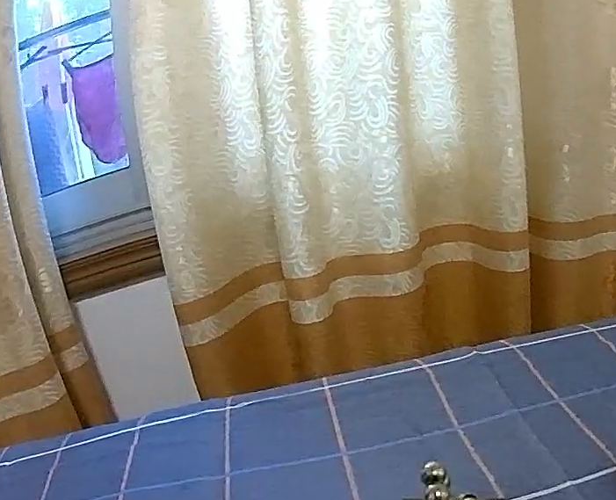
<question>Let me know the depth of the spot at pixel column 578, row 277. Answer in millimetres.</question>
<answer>829</answer>
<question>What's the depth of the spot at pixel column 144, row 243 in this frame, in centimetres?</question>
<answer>84.8</answer>
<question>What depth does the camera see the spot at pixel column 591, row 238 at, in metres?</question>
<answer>0.818</answer>
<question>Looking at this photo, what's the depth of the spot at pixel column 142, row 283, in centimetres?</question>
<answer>85.4</answer>
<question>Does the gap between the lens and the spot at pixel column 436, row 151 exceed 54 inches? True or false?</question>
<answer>false</answer>
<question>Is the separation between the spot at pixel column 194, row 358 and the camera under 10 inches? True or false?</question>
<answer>false</answer>
